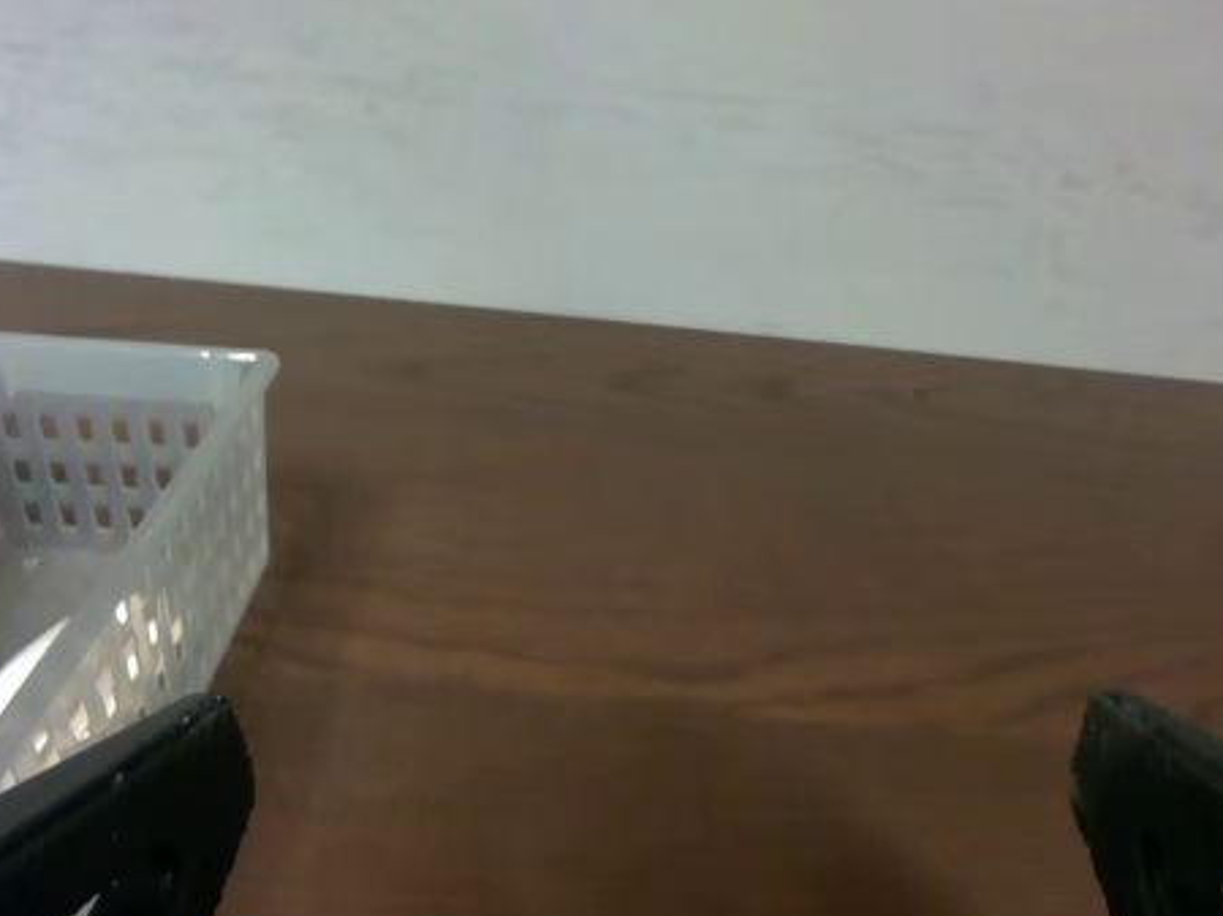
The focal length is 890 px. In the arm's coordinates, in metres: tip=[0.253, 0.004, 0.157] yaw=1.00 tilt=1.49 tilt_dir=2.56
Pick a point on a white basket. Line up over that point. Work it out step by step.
White basket: at (28, 487)
Where the gripper would land: below the image
Gap right in the image ≈ -0.235 m
Gap up in the image ≈ 0.223 m
Image right, in the arm's axes = (cos(yaw), sin(yaw)) = (cos(1.00), sin(1.00)) = (0.540, 0.841)
Image up, in the arm's axes = (-sin(yaw), cos(yaw)) = (-0.841, 0.540)
Move = gap right × image right + gap up × image up = -0.235 × (0.540, 0.841) + 0.223 × (-0.841, 0.540) = (-0.314, -0.077) m
New position = tip + move = (0.253, 0.004) + (-0.314, -0.077) = (-0.061, -0.073) m
Distance to move = √((-0.314)² + (-0.077)²) = 0.323 m
Already lined up (within 0.02 m)? 0.323 ≥ 0.02, so no
